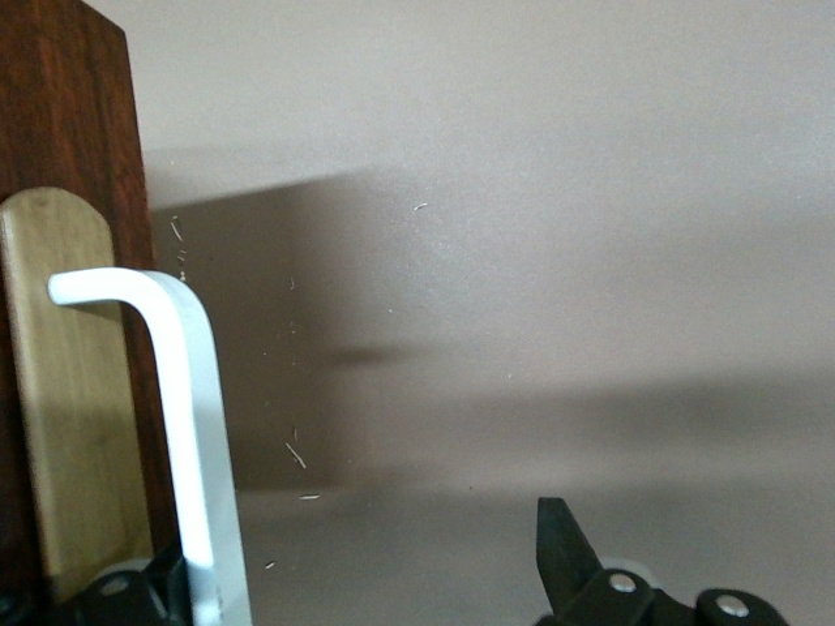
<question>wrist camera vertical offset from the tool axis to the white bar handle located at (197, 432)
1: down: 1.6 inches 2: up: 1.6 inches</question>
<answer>2: up: 1.6 inches</answer>
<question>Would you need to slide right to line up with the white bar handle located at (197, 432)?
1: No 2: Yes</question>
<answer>1: No</answer>
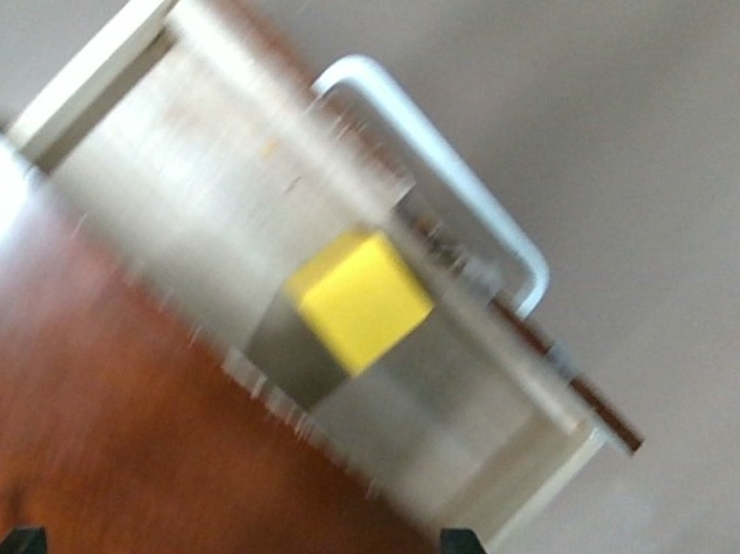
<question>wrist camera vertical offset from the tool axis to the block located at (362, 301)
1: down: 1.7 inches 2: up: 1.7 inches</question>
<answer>2: up: 1.7 inches</answer>
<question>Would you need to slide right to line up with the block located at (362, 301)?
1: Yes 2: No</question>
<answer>1: Yes</answer>
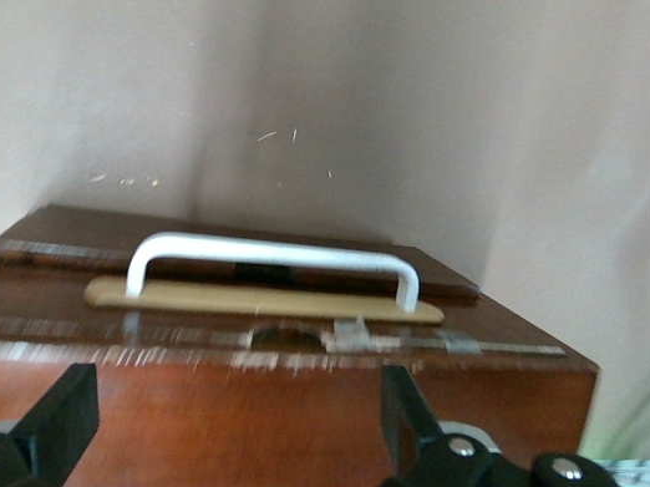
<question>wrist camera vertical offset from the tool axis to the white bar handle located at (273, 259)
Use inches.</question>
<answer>up: 0.7 inches</answer>
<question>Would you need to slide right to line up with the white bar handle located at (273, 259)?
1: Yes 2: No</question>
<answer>1: Yes</answer>
